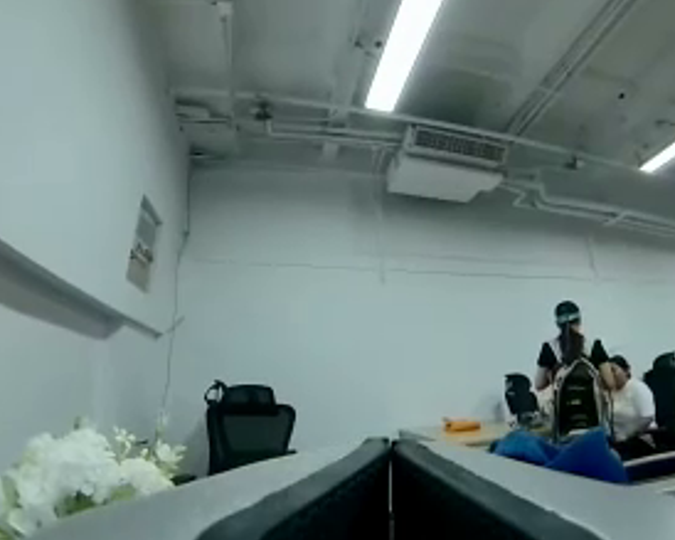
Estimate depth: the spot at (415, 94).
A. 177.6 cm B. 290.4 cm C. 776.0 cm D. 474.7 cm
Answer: B.
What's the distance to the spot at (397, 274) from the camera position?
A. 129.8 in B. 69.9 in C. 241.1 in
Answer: A.
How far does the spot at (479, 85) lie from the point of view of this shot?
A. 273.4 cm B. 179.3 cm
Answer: A.
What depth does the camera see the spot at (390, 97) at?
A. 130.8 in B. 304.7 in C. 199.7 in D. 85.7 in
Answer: D.
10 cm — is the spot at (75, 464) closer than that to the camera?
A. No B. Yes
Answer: A.
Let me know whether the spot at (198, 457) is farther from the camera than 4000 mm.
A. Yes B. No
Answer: B.
